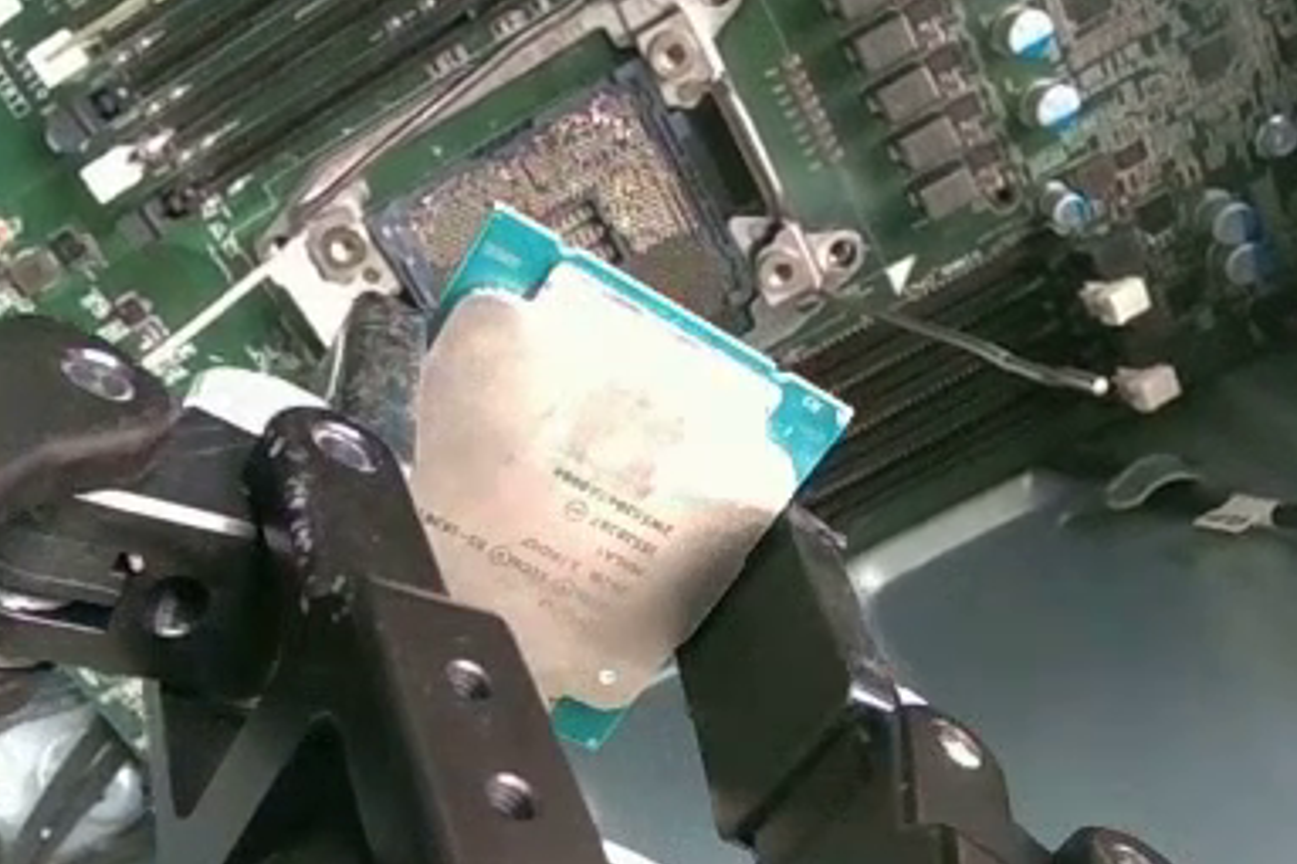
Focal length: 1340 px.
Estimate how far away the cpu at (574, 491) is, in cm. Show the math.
Physical size ≈ 3.9 cm
Endpoints: (417, 396), (730, 585)
Size in the image = √((730 − 417)² + (585 − 396)²) = 366 px
Distance = focal length × physical size / size in the image = 1340 × 3.9 / 366 = 14.3 cm
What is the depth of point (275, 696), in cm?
9.9
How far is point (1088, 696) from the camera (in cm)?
23.3
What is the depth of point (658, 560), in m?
0.141
